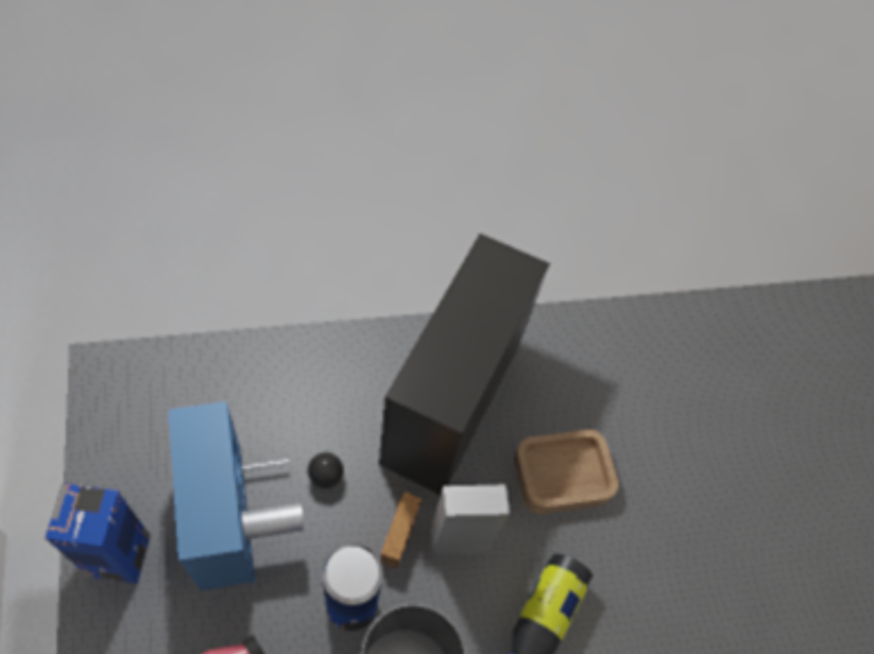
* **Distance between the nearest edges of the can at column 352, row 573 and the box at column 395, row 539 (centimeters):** 2.6 cm
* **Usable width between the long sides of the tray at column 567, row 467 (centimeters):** 6.5 cm
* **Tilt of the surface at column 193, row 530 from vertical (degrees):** 90°
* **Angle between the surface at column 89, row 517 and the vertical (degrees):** 90°
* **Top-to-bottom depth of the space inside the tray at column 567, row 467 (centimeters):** 1.6 cm
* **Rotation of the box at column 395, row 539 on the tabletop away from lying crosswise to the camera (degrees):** 72°
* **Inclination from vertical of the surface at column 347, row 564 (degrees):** 89°
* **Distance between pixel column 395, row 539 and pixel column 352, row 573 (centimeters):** 12.2 cm
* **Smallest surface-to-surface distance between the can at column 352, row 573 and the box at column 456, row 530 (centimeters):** 7.2 cm
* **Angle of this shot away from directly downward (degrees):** 32°
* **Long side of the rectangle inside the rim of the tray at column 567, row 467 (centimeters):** 8.4 cm
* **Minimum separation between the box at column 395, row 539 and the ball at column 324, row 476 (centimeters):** 6.7 cm
